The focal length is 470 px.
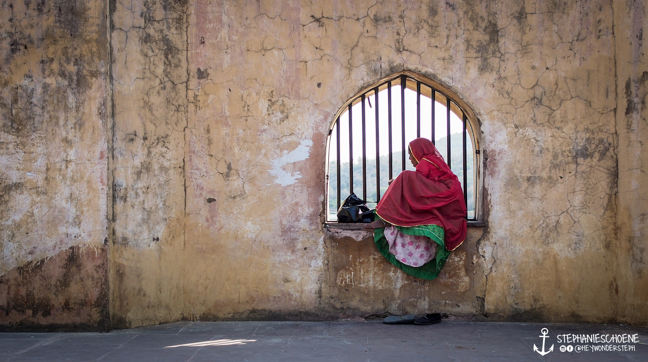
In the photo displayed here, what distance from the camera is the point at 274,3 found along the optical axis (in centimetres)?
453

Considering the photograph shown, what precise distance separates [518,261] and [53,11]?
186 inches

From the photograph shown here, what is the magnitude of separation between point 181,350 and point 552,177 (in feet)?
11.6

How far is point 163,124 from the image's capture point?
4.44 meters

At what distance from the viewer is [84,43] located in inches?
163

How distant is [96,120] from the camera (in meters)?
4.14

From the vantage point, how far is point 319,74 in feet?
14.7

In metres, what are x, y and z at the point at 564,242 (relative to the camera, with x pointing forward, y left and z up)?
(4.33, -2.20, -0.56)

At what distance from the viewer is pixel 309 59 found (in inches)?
177

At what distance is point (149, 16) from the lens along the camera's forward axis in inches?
174

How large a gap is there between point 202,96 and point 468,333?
10.5 feet

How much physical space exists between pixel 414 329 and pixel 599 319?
5.60ft

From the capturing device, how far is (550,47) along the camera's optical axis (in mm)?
4383

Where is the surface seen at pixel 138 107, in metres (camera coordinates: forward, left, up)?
(4.36, 1.71, 0.67)

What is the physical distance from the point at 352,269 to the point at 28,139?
3111 millimetres

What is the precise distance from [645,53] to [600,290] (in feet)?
6.97

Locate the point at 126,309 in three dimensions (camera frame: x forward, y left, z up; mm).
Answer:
(4227, 1768, -1149)

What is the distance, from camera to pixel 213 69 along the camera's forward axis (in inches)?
177
